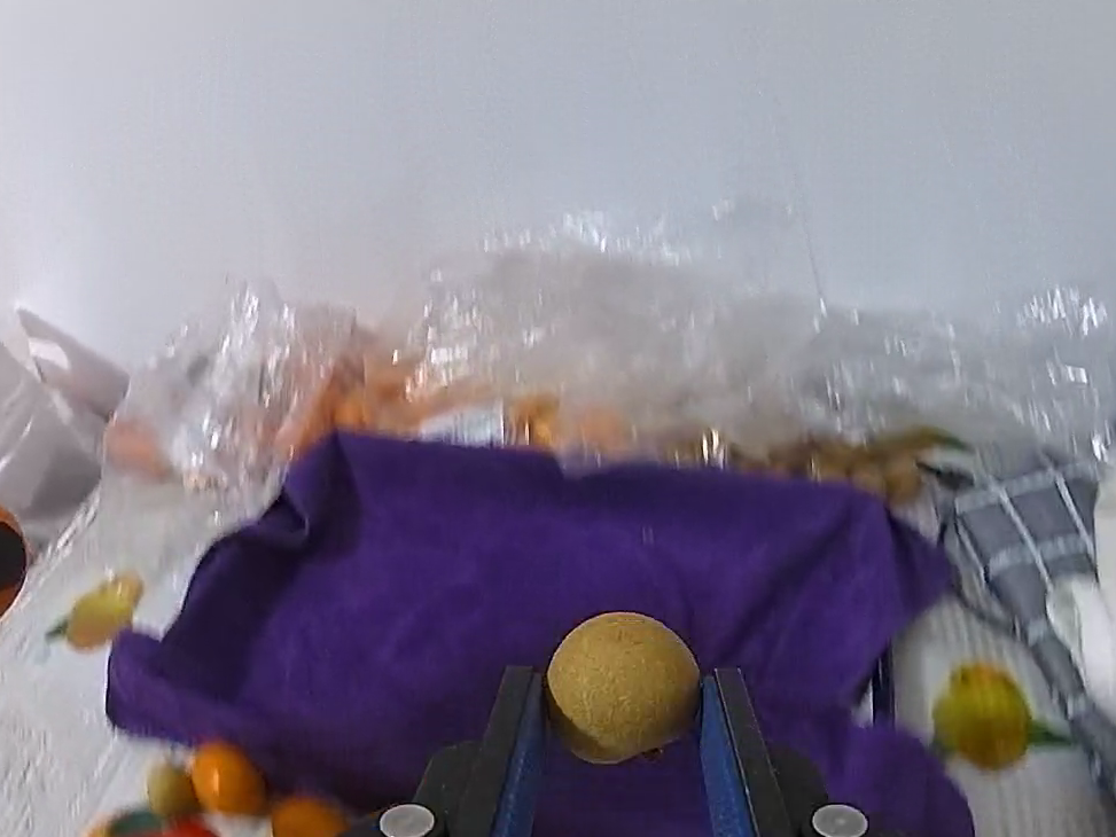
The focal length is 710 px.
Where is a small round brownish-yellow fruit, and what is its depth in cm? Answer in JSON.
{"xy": [623, 679], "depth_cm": 11.4}
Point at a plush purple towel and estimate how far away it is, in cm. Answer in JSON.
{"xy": [350, 632], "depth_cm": 33.4}
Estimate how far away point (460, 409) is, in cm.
42.2
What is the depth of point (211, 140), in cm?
40.6
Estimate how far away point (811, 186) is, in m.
0.383
